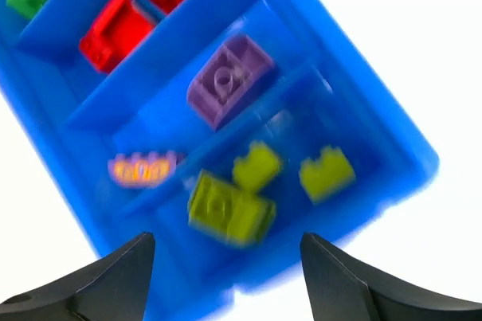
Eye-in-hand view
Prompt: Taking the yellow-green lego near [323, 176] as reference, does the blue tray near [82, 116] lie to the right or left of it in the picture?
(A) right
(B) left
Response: (B)

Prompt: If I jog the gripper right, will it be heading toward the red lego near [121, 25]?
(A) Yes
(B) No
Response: (B)

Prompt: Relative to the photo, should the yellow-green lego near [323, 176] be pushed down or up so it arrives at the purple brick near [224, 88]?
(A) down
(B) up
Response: (B)

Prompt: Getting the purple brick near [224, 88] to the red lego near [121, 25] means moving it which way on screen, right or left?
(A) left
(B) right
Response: (A)

